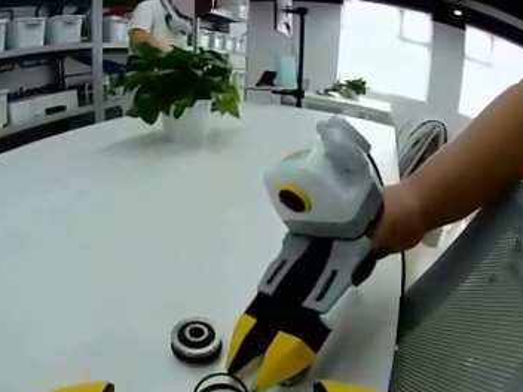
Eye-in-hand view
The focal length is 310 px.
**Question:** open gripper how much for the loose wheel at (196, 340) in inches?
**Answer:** 1.7in

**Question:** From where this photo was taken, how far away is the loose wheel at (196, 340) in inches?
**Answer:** 9.6in

